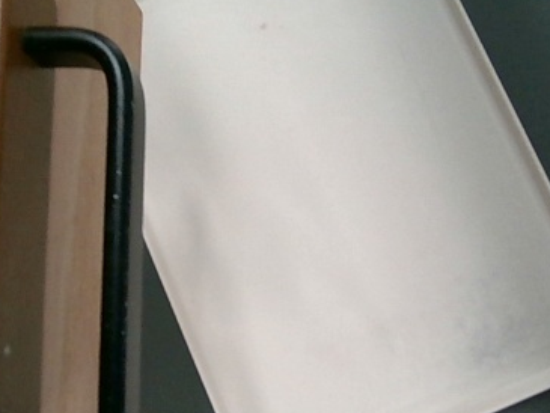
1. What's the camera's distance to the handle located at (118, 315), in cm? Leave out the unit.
14.4
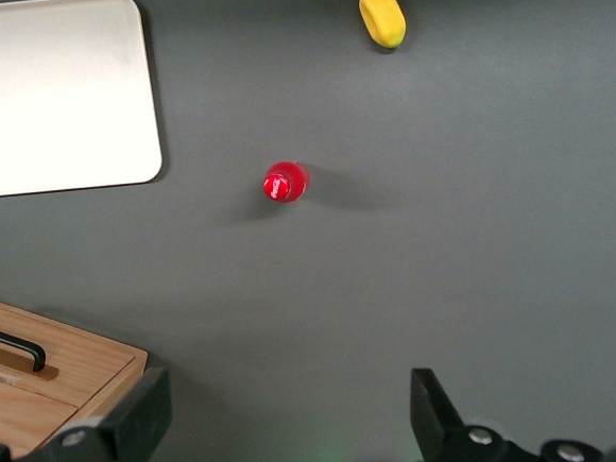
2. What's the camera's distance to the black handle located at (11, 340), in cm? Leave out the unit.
55.6
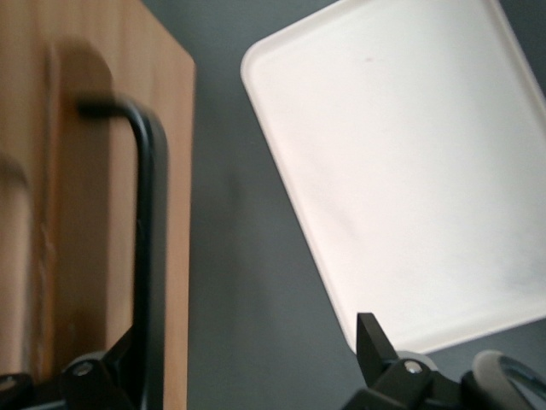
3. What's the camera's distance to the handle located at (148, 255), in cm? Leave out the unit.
11.4
